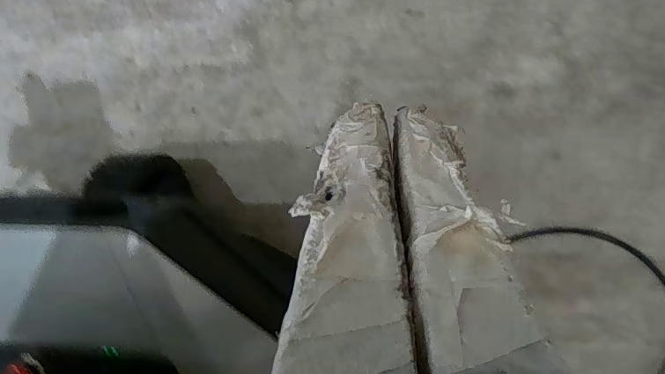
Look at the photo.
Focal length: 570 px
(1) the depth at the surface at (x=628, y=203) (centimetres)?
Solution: 54.9 centimetres.
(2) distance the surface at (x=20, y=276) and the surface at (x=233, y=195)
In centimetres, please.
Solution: 26.2 centimetres.
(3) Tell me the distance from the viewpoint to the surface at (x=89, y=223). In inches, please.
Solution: 15.5 inches.
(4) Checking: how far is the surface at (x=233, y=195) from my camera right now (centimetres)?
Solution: 64.4 centimetres.
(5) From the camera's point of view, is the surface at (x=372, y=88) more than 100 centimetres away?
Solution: No.
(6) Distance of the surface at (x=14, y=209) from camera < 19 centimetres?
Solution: No.
